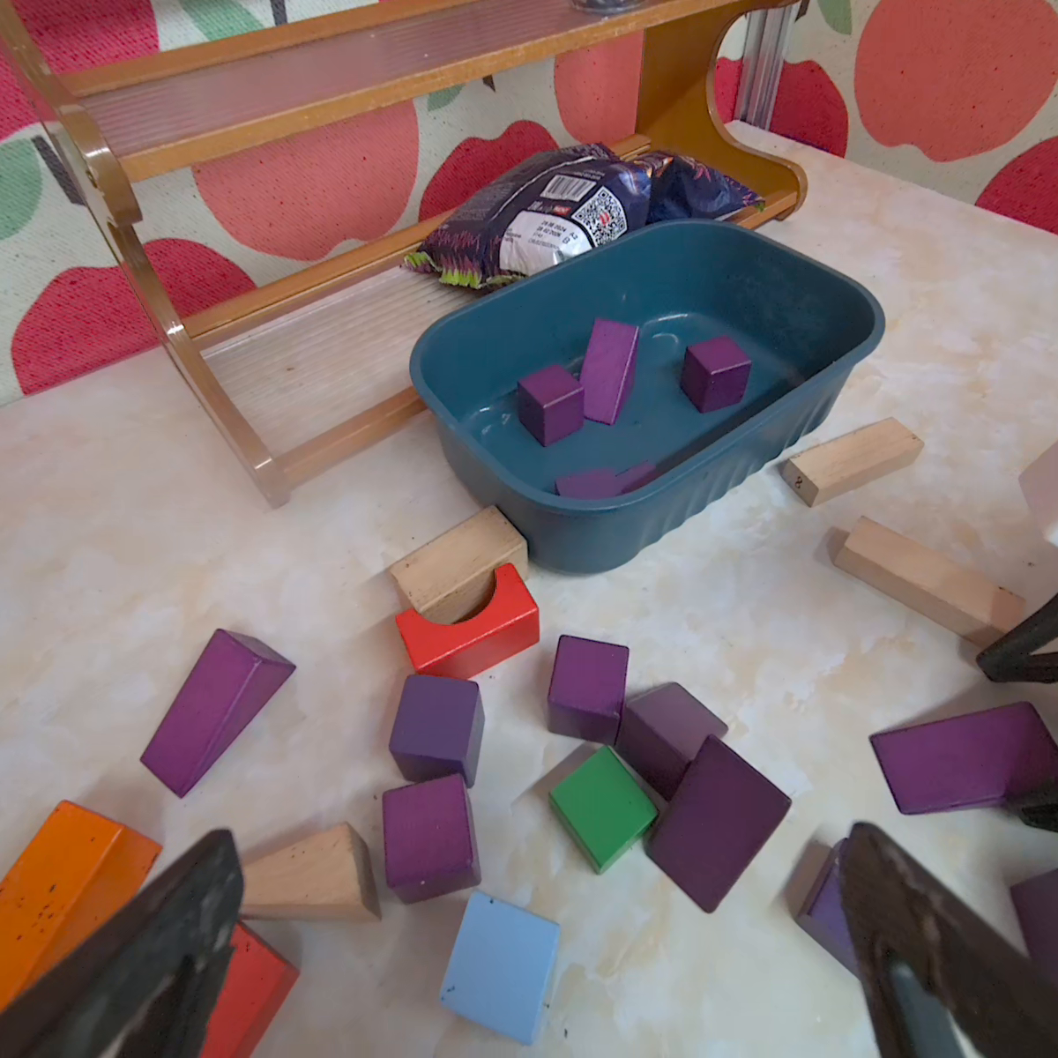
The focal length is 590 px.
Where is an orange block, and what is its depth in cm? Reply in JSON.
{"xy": [42, 903], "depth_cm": 19.4}
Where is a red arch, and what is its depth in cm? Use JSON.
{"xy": [465, 633], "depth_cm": 25.2}
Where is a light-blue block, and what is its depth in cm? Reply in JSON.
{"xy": [499, 951], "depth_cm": 18.1}
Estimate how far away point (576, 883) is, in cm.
21.8
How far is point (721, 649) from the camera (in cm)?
27.4
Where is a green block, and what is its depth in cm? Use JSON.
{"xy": [604, 808], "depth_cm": 21.9}
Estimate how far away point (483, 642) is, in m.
0.253
